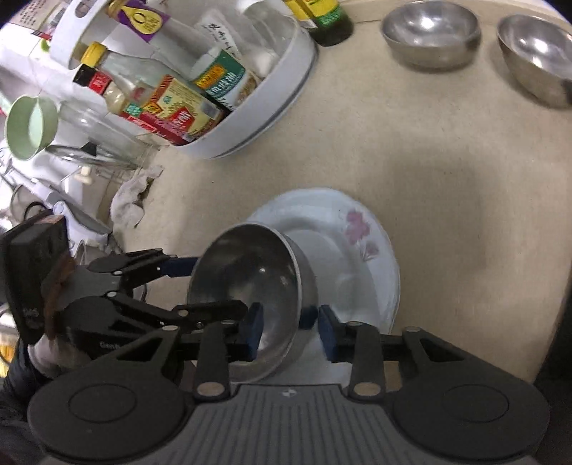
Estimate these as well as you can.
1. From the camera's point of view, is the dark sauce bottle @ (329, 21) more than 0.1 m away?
Yep
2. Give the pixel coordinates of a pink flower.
(357, 226)
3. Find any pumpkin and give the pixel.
Not found
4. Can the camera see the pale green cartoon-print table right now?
Nope
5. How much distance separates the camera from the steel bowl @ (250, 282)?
Approximately 0.193 m
